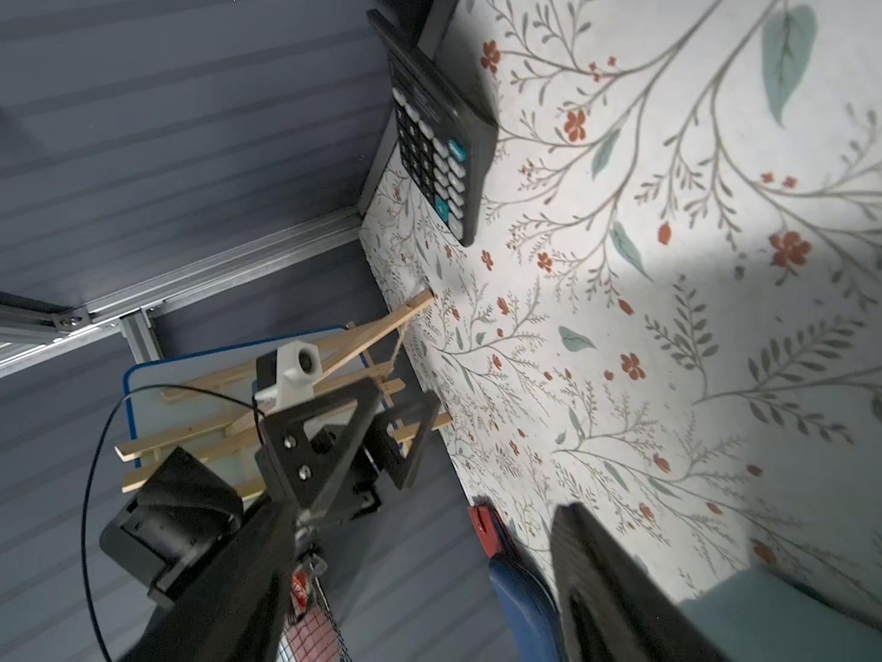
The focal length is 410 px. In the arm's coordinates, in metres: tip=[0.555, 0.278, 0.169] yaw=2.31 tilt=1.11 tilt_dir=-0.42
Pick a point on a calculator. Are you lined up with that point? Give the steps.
Calculator: at (446, 139)
Going straight down, the gripper lands at: (810, 282)
Offset right in the picture: about -0.199 m
Offset up in the picture: about -0.035 m (measured parallel to the ground, though from here the point appears above the landing spot)
Picture right, in the arm's axes = (cos(yaw), sin(yaw)) = (cos(2.31), sin(2.31)) = (-0.674, 0.739)
Picture up, in the arm's axes = (-sin(yaw), cos(yaw)) = (-0.739, -0.674)
Move = offset right * picture right + offset up * picture up = -0.199 * (-0.674, 0.739) + (-0.035) * (-0.739, -0.674) = (0.160, -0.123) m
New position = tip + move = (0.555, 0.278) + (0.160, -0.123) = (0.715, 0.155) m
Distance to move = sqrt(0.160^2 + (-0.123)^2) = 0.202 m
Lined up (within 0.02 m)? 0.202 >= 0.02, so no
